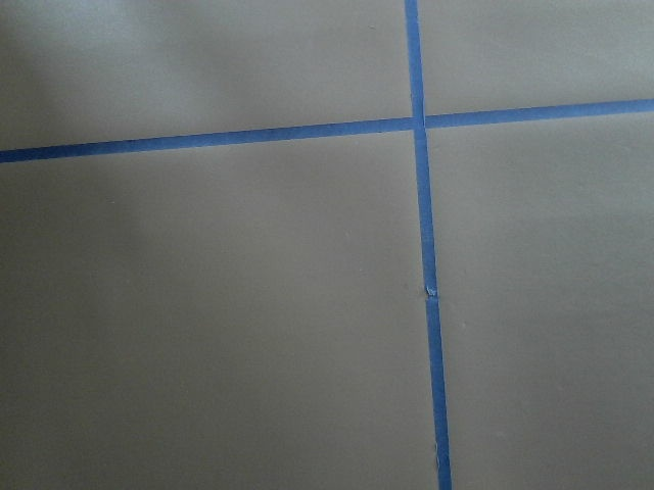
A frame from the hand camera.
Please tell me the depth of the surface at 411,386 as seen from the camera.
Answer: 37.2 centimeters.
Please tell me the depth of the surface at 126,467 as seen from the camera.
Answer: 38.1 centimeters.
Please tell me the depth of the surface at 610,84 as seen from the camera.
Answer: 36.9 centimeters.
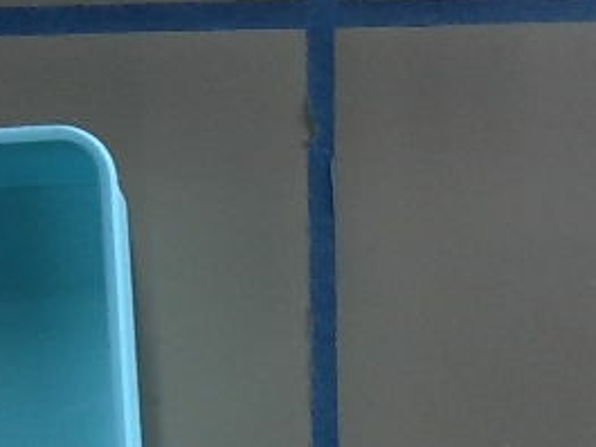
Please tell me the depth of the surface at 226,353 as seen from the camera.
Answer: 38.5 centimeters.
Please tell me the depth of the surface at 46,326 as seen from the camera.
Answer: 38.0 centimeters.
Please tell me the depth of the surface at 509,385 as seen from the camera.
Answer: 39.0 centimeters.
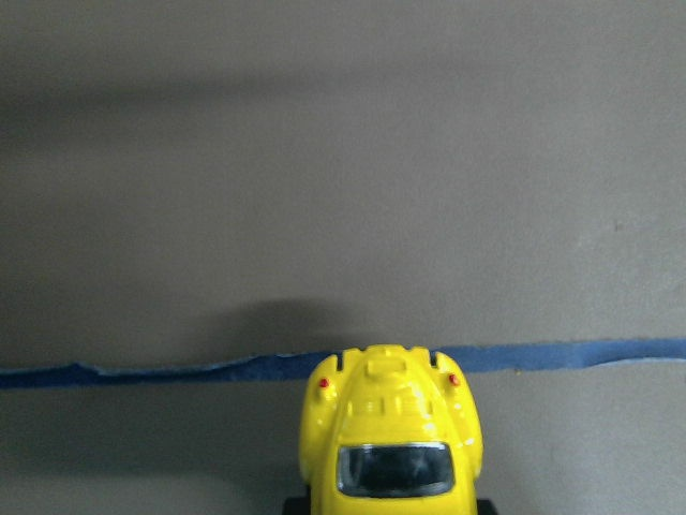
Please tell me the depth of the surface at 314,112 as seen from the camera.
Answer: 16.9 centimeters.
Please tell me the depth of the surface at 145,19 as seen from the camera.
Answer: 16.7 centimeters.
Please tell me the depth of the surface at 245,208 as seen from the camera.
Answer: 17.2 centimeters.
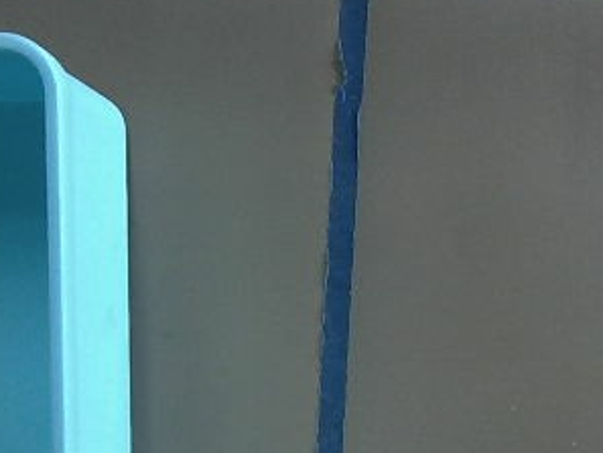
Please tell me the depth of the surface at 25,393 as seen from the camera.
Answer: 35.8 centimeters.
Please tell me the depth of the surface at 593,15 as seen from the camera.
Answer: 33.7 centimeters.
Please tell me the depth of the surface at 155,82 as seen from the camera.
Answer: 35.0 centimeters.
